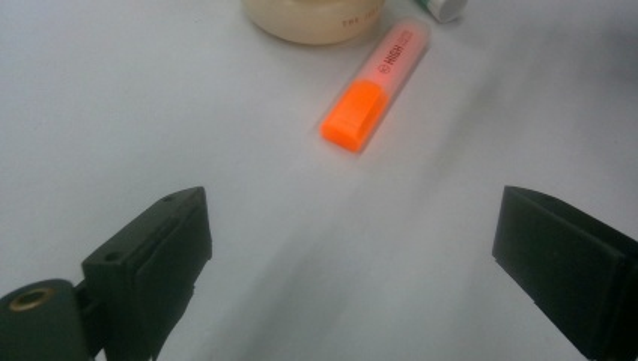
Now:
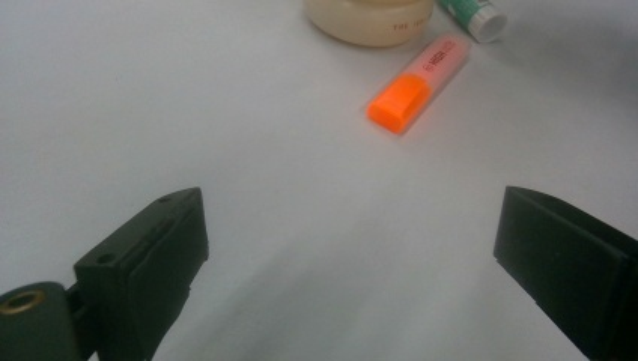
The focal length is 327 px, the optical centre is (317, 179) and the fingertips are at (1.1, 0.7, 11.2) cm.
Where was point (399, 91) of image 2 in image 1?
[353, 105]
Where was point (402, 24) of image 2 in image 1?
[352, 19]
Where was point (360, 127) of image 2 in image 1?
[315, 149]
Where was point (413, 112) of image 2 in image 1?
[370, 125]
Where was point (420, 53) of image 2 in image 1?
[375, 48]
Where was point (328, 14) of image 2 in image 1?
[270, 13]
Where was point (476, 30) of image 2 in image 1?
[436, 9]
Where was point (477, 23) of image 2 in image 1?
[436, 2]
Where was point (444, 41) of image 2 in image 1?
[401, 31]
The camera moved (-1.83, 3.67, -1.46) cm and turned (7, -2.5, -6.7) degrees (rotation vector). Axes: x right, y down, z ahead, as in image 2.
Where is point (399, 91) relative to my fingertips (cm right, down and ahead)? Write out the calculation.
Same point in image 1: (353, 105)
Lens distortion: small
Corrected for the turn = (353, 105) rotated by (-7, 2.5, 6.7) degrees = (373, 151)
Parallax in y = 151 − 91 = 60 px
Pixels from centre = 151 − 179 = -28 px
Depth = (focal length × move down − pixels from centre × move ahead) ÷ parallax = (327 × 3.67 − (-28) × (-1.46)) ÷ 60 = (1200.09 − 40.88) ÷ 60 = 1159.21 ÷ 60 = 19.3 cm
Right of the camera = (x − centre x) × depth ÷ focal length = (399 − 317) × 19.3 ÷ 327 = 4.8 cm
Down from the camera = (y − centre y) × depth ÷ focal length = (91 − 179) × 19.3 ÷ 327 = -5.2 cm
Offset = (right, down, depth) − fingertips = (4.8, -5.2, 19.3) − (1.1, 0.7, 11.2) = (3.7, -5.9, 8.1) cm
Between the fingers? no
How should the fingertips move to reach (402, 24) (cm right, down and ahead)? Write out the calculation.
Same point in image 1: (352, 19)
Lens distortion: small
Corrected for the turn = (352, 19) rotated by (-7, 2.5, 6.7) degrees = (380, 71)
Parallax in y = 71 − 24 = 47 px
Pixels from centre = 71 − 179 = -108 px
Depth = (focal length × move down − pixels from centre × move ahead) ÷ parallax = (327 × 3.67 − (-108) × (-1.46)) ÷ 47 = (1200.09 − 157.68) ÷ 47 = 1042.41 ÷ 47 = 22.2 cm
Right of the camera = (x − centre x) × depth ÷ focal length = (402 − 317) × 22.2 ÷ 327 = 5.8 cm
Down from the camera = (y − centre y) × depth ÷ focal length = (24 − 179) × 22.2 ÷ 327 = -10.5 cm
Offset = (right, down, depth) − fingertips = (5.8, -10.5, 22.2) − (1.1, 0.7, 11.2) = (4.7, -11.2, 11.0) cm
Between the fingers? no
